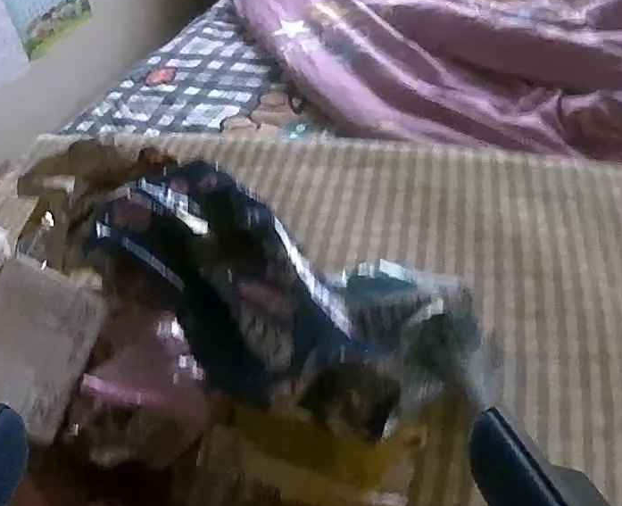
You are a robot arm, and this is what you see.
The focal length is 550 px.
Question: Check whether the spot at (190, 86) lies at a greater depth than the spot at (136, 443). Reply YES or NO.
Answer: YES

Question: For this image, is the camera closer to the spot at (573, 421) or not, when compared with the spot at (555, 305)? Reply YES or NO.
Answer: YES

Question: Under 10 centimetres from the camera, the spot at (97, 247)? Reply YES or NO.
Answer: NO

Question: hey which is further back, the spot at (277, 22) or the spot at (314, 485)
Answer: the spot at (277, 22)

